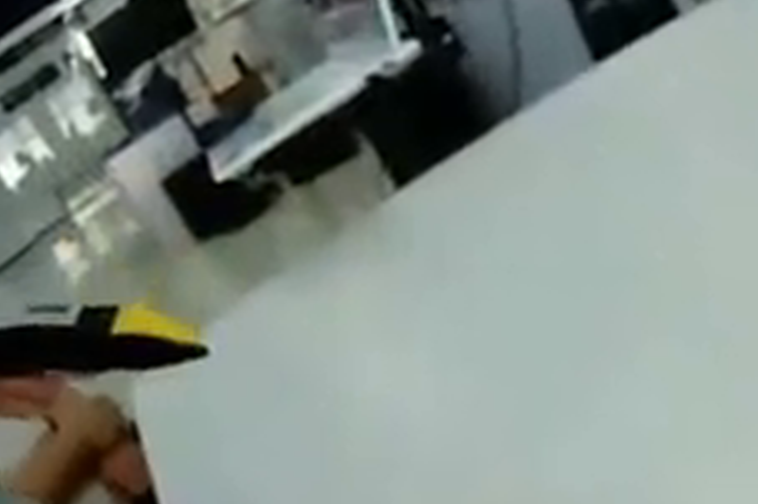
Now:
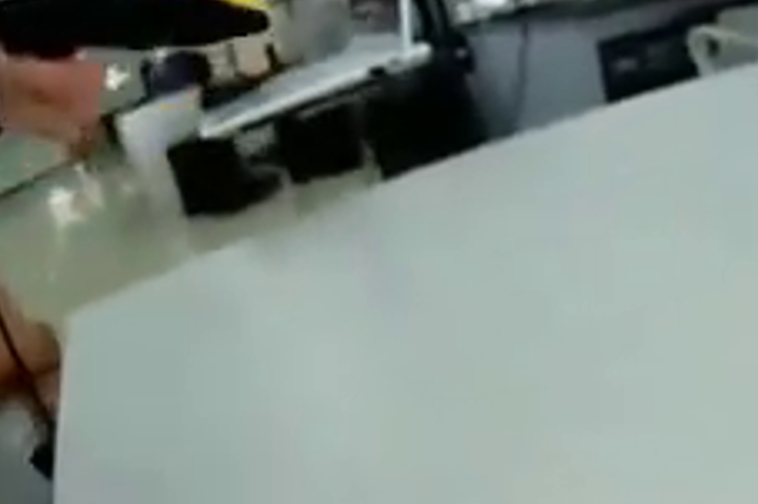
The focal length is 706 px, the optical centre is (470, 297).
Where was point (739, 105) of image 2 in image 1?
[728, 38]
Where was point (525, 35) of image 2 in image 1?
[504, 3]
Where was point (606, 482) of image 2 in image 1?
[713, 465]
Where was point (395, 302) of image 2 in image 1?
[457, 316]
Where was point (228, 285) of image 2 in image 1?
[281, 328]
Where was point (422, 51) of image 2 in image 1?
[412, 48]
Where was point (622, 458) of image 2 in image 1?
[722, 438]
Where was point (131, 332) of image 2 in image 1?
[199, 397]
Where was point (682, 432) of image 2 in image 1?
out of view
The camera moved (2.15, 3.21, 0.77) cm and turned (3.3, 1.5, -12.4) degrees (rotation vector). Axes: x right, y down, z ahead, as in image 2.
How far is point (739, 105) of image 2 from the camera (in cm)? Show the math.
Same point in image 1: (728, 38)
Lens distortion: too large to triangulate
Depth by eye ≈ 72.7 cm
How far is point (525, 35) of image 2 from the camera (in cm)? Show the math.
Same point in image 1: (504, 3)
Lens distortion: too large to triangulate
Depth by eye ≈ 209.3 cm
